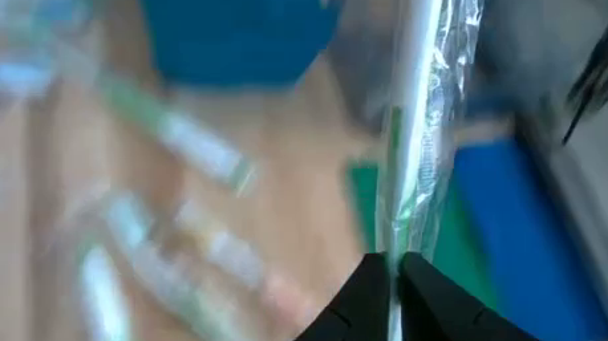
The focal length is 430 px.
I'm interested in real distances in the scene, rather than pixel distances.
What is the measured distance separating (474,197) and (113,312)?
0.929 ft

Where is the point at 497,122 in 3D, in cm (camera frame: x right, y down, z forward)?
(19.4, -4.8, 41.3)

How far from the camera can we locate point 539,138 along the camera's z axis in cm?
40.0

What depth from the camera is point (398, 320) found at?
8.7 cm

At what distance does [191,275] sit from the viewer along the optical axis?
0.268 meters

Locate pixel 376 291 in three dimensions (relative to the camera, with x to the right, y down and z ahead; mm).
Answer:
(14, 23, 79)

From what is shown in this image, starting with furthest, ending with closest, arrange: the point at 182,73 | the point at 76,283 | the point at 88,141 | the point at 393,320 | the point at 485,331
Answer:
the point at 182,73 > the point at 88,141 > the point at 76,283 > the point at 393,320 > the point at 485,331

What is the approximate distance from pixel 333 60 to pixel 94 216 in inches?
9.04

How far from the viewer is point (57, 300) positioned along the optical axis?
24.4cm

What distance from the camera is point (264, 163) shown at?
319mm

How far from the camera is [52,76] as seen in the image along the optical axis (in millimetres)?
304

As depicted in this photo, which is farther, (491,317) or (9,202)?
(9,202)

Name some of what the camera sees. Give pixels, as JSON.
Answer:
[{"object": "green stretch", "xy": [394, 240]}]

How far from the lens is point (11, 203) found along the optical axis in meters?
0.261

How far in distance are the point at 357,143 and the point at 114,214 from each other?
0.184 metres

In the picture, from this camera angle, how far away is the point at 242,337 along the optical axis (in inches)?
10.19

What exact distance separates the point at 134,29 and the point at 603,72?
1.770 meters

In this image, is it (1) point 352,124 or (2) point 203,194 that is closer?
(2) point 203,194
